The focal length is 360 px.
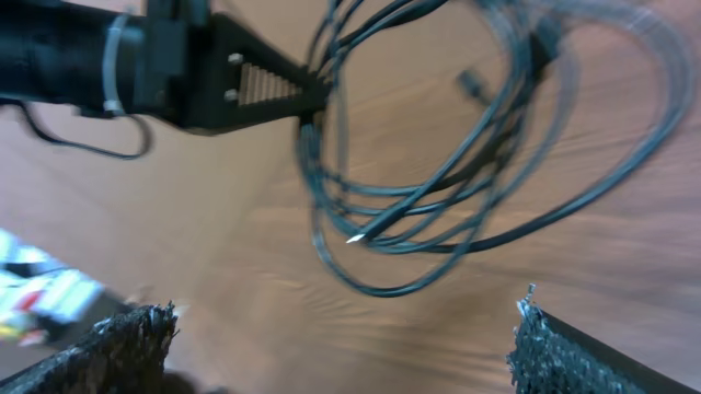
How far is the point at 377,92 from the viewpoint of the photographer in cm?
95.0

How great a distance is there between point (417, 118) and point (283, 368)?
521mm

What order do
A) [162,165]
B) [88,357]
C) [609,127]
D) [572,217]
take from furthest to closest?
[162,165] → [609,127] → [572,217] → [88,357]

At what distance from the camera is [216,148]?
0.988 metres

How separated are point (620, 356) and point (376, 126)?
795mm

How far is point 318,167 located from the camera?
0.243 m

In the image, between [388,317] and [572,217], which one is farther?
[388,317]

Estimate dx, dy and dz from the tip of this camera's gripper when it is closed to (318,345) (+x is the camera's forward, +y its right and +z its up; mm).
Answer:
(402, -41, -176)

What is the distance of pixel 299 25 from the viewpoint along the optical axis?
0.897 meters

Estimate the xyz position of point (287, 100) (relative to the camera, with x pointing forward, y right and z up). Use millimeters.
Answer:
(224, -38, 60)

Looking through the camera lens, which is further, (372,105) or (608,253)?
(372,105)

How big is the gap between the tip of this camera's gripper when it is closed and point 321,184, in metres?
0.153

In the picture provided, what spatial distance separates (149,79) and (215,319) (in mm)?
685

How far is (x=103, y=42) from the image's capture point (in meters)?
0.185

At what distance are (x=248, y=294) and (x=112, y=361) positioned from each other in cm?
69.0

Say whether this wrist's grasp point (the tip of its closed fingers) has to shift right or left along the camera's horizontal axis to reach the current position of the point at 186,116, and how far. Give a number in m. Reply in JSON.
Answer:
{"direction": "left", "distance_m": 0.092}

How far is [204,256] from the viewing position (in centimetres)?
95.8

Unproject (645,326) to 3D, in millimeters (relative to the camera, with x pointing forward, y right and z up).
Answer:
(273, 231, -102)

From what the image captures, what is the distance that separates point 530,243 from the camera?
383mm

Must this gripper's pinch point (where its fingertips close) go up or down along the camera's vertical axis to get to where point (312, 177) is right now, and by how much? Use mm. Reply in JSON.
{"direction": "up", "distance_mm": 47}

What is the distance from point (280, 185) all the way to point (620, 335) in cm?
84.1

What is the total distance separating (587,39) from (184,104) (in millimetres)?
600

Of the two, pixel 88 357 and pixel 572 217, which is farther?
pixel 572 217

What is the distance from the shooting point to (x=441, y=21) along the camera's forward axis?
69.1 cm

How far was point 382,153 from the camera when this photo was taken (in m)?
0.733

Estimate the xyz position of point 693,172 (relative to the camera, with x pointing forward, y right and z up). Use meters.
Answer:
(0.321, 0.316, 0.021)

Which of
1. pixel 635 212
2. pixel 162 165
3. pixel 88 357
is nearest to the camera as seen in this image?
pixel 88 357
